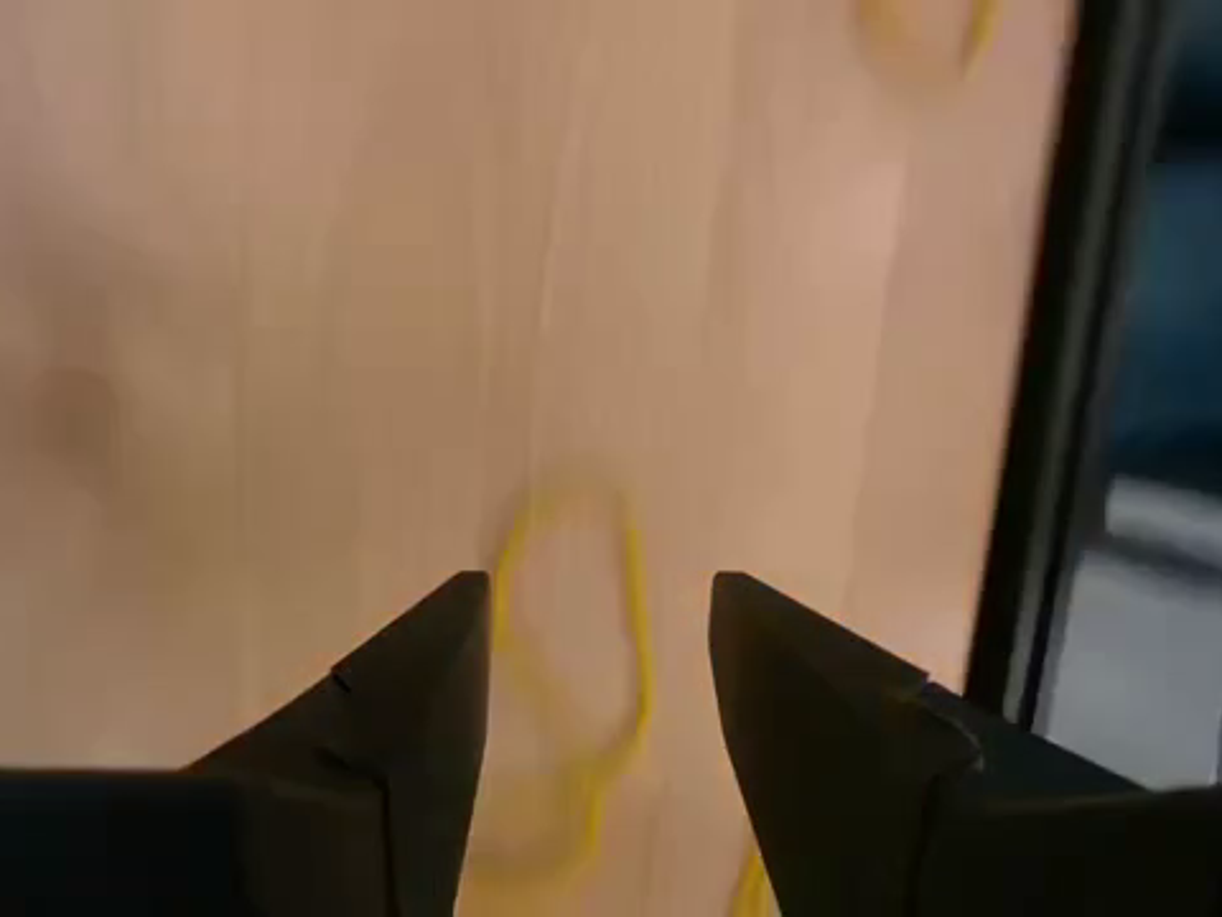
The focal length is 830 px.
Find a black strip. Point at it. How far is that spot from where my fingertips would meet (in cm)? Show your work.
Where the fingertips would meet: at (598, 610), depth ≈ 11.0 cm
Black strip: at (1121, 36), depth ≈ 20.2 cm
Forward = object depth − fingertip depth = 20.2 − 11.0 = 9.2 cm
Right of the fingertips ≈ 13.8 cm
Down from the fingertips ≈ -12.5 cm
Total distance = √(forward² + right² + down²) = √(9.2² + 13.8² + (-12.5)²) = 20.8 cm
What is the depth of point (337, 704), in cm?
6.8
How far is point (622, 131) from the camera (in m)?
0.166
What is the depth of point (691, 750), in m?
0.197
